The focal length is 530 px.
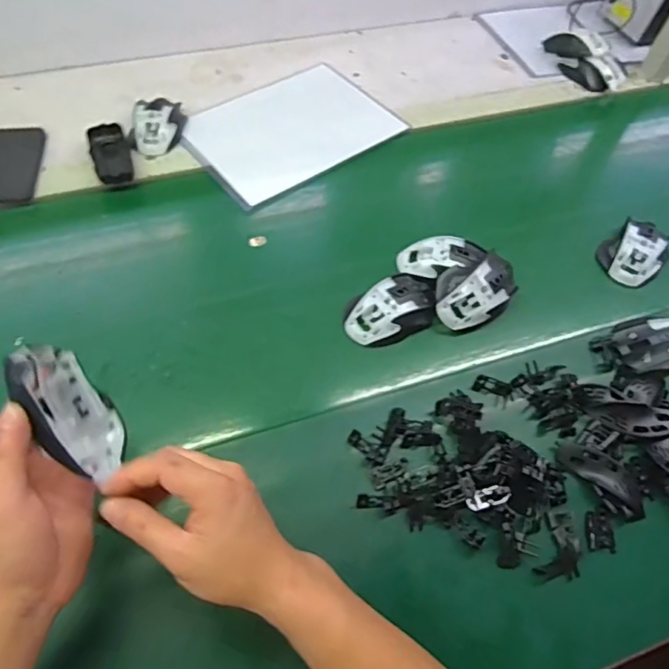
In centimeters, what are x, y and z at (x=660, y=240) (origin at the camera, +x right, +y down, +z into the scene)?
(41.7, -12.1, 71.4)

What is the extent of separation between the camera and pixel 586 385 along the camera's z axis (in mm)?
604

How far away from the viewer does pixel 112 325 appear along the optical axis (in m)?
0.650

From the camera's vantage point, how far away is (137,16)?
0.804 meters

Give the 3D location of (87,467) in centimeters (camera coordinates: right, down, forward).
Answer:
(-18.1, 9.7, 36.9)

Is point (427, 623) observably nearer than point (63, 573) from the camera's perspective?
No

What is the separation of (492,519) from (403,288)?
267mm

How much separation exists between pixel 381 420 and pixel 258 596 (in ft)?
0.792

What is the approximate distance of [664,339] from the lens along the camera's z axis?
626 millimetres

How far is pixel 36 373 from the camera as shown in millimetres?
392

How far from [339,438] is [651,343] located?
1.238 ft

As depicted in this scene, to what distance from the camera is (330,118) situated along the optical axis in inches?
32.06

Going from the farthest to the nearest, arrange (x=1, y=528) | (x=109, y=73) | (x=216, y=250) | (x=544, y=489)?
(x=109, y=73)
(x=216, y=250)
(x=544, y=489)
(x=1, y=528)

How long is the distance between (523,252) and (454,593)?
541mm

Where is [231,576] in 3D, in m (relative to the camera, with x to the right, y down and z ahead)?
(-0.071, 0.165, 0.350)

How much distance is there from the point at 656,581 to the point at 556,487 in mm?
115

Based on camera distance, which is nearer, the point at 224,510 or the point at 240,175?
the point at 224,510

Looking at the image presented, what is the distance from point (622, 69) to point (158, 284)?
0.840m

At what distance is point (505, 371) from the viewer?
613mm

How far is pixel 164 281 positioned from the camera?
0.677 meters

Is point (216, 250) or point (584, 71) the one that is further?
point (584, 71)

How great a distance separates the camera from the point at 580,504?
1.772ft

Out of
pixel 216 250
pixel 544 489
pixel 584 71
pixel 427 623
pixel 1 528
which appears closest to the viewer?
pixel 1 528
